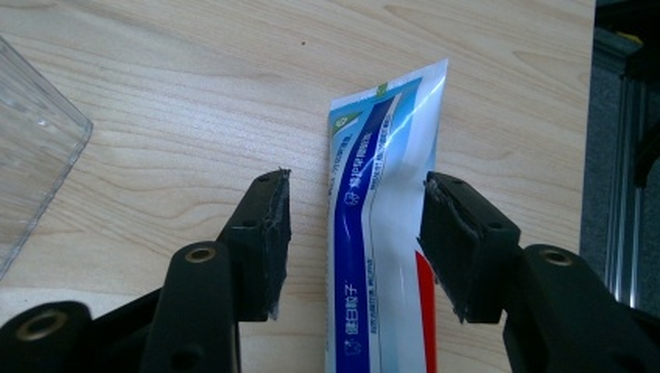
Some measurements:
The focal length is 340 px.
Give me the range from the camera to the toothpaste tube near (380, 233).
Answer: 11.7 centimeters
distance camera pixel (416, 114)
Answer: 12.2 centimeters
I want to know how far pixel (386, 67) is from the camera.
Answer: 17.3 centimeters
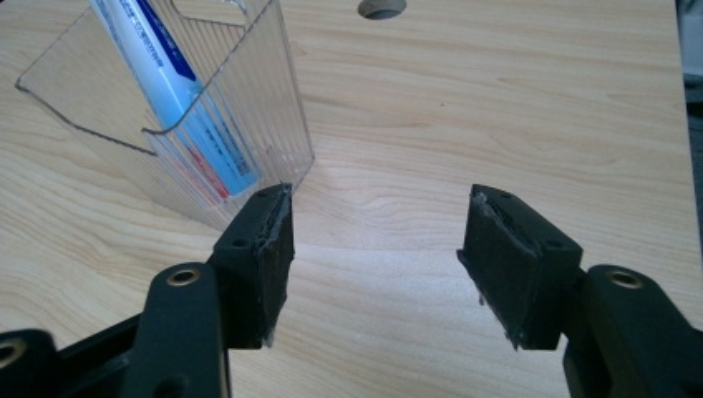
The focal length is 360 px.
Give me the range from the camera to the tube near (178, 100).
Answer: 18.3 centimeters
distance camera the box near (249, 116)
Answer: 17.5 centimeters
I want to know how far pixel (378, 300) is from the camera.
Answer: 19.7 centimeters
